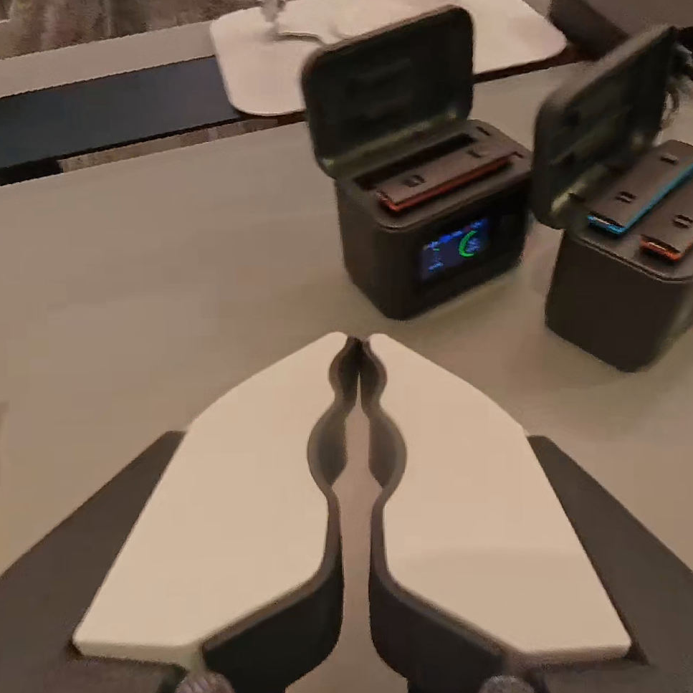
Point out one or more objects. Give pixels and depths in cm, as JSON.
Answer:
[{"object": "grey table", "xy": [49, 327], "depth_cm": 26.5}, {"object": "black power brick", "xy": [636, 0], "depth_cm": 36.8}, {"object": "blue-edged battery", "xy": [644, 193], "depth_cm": 20.0}]

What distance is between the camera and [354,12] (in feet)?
1.400

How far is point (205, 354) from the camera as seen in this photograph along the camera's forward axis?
246 mm

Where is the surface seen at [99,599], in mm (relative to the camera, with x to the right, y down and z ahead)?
(-29, 30, 67)

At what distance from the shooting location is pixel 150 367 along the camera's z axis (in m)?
0.244

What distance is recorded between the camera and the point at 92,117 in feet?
1.268

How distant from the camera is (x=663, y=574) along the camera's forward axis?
69 millimetres

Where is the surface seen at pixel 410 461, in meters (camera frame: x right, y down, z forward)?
(0.010, 0.018, 0.089)

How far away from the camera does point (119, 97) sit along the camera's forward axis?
40.3 cm

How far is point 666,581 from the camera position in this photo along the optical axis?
69 mm

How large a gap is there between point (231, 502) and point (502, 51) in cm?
39.5

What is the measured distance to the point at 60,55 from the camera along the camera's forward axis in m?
0.455
